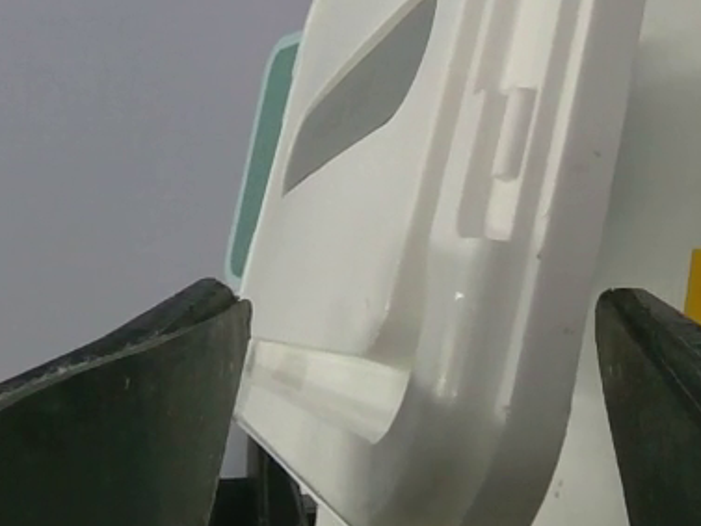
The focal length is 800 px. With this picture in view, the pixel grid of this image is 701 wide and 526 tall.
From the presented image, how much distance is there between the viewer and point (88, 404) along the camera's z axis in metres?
0.089

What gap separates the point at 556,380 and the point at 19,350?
2.624 feet

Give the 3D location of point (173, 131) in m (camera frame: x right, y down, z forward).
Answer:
(-0.185, -0.142, 0.866)

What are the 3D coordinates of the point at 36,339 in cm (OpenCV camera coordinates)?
(-30.7, 7.3, 83.7)

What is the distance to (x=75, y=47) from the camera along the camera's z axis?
32.09 inches

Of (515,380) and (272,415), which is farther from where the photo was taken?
(272,415)

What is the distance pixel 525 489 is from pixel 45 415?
0.228 feet

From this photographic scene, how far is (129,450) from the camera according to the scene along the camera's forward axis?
0.096 metres

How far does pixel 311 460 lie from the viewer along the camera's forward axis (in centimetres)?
18.9

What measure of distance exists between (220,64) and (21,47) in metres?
0.195

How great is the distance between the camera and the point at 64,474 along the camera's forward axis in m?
0.080

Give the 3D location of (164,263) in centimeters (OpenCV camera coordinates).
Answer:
(-19.4, -0.2, 88.0)

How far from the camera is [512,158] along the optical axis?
4.77 inches

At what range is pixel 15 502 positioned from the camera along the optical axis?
0.072 metres

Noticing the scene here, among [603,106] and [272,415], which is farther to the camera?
[272,415]

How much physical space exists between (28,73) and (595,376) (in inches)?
24.21

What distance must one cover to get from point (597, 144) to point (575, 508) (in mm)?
421

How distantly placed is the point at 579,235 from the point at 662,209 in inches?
14.94

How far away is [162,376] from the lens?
0.106 m

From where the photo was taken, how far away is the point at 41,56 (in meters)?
0.803
